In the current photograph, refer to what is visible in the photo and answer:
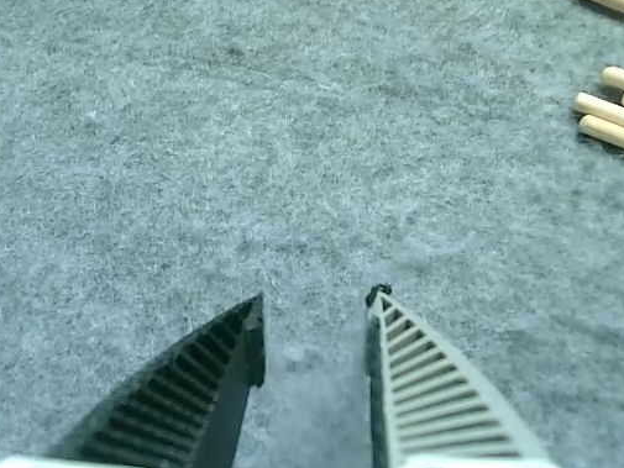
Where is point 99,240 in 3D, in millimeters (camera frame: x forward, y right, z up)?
(189, -73, -2)

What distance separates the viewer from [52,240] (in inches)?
7.56

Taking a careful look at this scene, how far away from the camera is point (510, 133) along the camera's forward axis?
18.1 centimetres

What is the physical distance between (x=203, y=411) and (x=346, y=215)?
9.7 centimetres

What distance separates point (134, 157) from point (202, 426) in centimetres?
13.3

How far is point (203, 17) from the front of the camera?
0.722 ft

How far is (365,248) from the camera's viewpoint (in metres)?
0.173

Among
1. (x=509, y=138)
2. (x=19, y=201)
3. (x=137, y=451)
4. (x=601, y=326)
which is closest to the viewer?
(x=137, y=451)

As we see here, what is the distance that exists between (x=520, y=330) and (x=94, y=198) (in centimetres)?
14.6

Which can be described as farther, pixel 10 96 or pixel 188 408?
pixel 10 96

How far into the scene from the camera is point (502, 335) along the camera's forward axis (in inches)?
6.24

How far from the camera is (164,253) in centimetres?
18.3

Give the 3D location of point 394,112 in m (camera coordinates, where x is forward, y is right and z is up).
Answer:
(0.190, 0.028, 0.041)

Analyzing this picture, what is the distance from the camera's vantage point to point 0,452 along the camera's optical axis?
6.57 inches

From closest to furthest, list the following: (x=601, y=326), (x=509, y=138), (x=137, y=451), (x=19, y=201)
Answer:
(x=137, y=451), (x=601, y=326), (x=509, y=138), (x=19, y=201)

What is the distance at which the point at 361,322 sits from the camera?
16.5 cm

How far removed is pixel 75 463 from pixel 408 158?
0.136 metres

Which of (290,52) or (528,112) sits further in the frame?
(290,52)

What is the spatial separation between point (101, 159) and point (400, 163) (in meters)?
0.108

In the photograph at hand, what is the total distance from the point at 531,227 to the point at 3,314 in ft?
0.564

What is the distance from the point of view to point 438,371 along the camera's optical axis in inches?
3.86

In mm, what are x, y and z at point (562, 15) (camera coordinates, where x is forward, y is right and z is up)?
(194, 85, 75)

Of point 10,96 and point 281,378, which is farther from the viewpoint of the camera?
point 10,96
